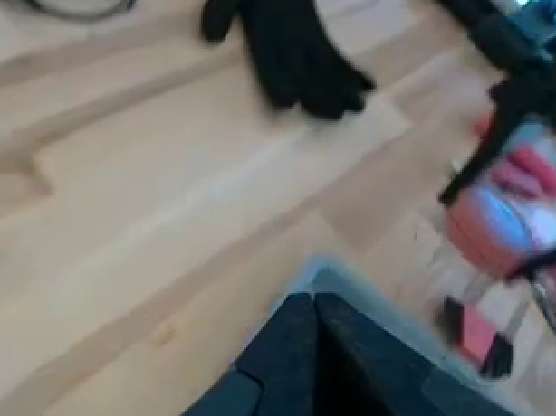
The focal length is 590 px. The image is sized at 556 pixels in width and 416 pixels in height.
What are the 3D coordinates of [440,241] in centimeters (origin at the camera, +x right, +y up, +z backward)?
(11.9, -2.5, -43.6)

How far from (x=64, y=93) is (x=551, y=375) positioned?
1.225ft

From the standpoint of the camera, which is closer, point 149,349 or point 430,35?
point 149,349

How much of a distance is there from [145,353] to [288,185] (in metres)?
0.158

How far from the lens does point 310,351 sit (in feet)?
0.264

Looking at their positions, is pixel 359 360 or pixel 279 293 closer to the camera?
pixel 359 360

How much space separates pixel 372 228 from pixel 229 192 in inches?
4.27

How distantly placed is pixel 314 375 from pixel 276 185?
1.025 ft

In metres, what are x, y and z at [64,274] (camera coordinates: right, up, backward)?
(-0.104, -0.032, -0.279)

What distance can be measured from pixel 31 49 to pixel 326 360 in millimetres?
324

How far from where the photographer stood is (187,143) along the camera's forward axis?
1.200 feet

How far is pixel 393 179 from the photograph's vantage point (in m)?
0.451

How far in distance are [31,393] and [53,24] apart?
23.5 centimetres

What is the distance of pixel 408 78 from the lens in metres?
0.550

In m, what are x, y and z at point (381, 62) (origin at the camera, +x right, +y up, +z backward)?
(0.093, 0.132, -0.540)

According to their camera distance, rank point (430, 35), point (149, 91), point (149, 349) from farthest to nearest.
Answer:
point (430, 35)
point (149, 91)
point (149, 349)

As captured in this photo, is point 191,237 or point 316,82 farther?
point 316,82

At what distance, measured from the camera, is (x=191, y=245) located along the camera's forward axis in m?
0.325

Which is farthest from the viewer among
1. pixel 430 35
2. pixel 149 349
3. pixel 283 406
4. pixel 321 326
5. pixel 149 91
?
pixel 430 35

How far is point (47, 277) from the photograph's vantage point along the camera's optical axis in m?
0.274

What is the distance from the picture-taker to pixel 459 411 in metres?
0.064

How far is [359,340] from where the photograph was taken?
8.4cm

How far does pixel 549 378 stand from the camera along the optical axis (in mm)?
410
